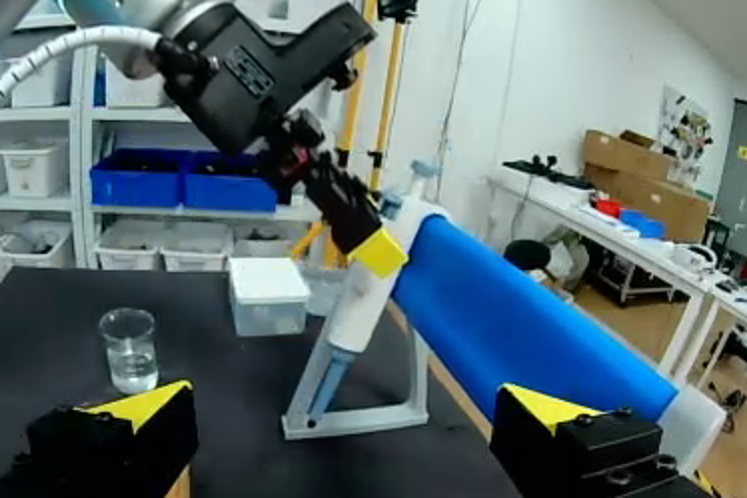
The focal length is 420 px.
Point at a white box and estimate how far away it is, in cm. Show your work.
Pixel: (266, 285)
Edge pixels: (230, 297), (308, 297)
Span in pixels = 308 - 230 = 78 px
Real span ≈ 10.8 cm
Depth = focal length × real span / span in pixels = 420 × 10.8 / 78 = 58.2 cm
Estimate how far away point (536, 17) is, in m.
2.472
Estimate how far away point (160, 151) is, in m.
2.104
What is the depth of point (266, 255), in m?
2.150
